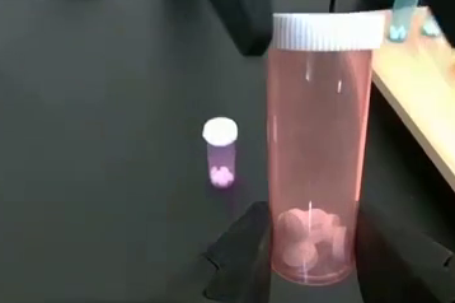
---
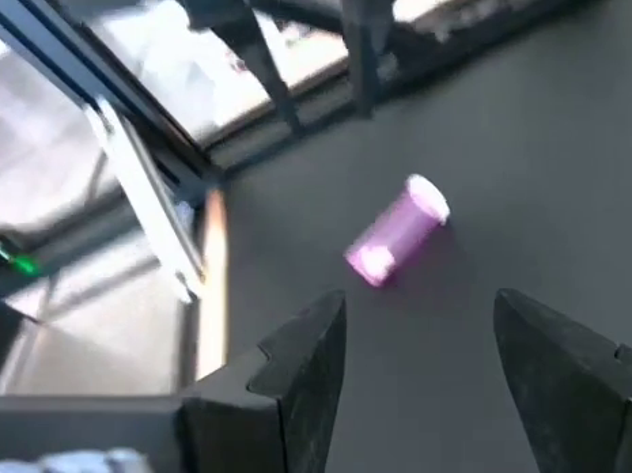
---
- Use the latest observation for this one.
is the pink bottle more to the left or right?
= right
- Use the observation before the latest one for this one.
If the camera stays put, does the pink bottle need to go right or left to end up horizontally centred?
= left
